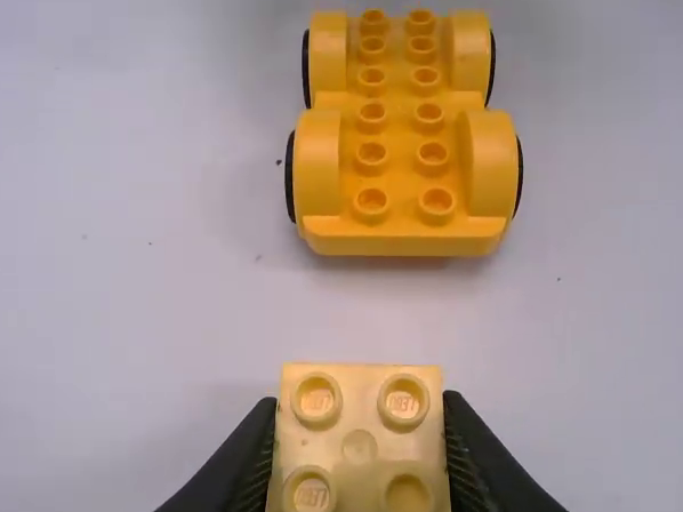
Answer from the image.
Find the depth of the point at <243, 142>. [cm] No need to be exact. 16 cm
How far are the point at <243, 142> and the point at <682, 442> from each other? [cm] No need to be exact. 15 cm
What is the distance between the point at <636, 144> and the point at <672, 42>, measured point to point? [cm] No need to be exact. 7 cm
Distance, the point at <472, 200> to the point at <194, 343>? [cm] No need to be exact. 8 cm
